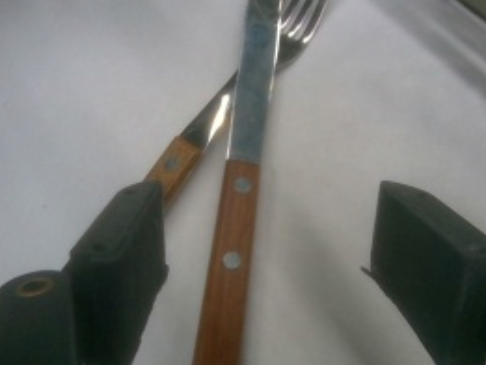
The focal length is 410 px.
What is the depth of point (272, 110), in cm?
16.6
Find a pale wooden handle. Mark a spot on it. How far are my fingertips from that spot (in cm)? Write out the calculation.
Where the fingertips would meet: at (264, 204), depth ≈ 11.2 cm
Pale wooden handle: at (220, 332), depth ≈ 13.3 cm
Ahead = object depth − fingertip depth = 13.3 − 11.2 = 2.1 cm
Right of the fingertips ≈ -1.3 cm
Down from the fingertips ≈ 4.3 cm
Distance = √(ahead² + right² + down²) = √(2.1² + (-1.3)² + 4.3²) = 5.0 cm
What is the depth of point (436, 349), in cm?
7.5
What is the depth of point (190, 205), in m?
0.161
